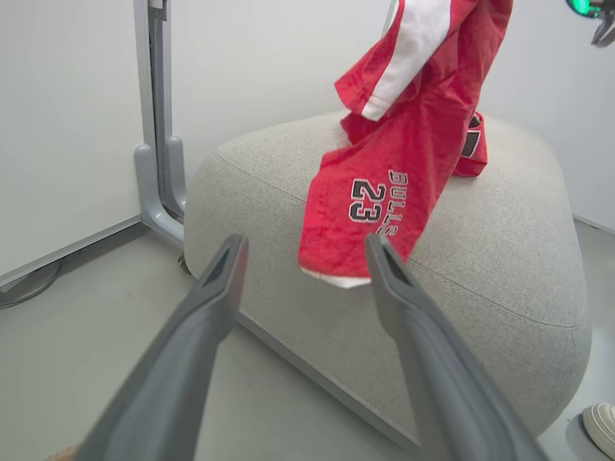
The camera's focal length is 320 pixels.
Input: Find the seat. Give the pixel, then the depth in mm.
Output: <502, 256>, 325 mm
Input: Relative to the camera, is the surface at <596, 375> nearer than the surface at <492, 99>? Reply YES or NO.
Output: YES.
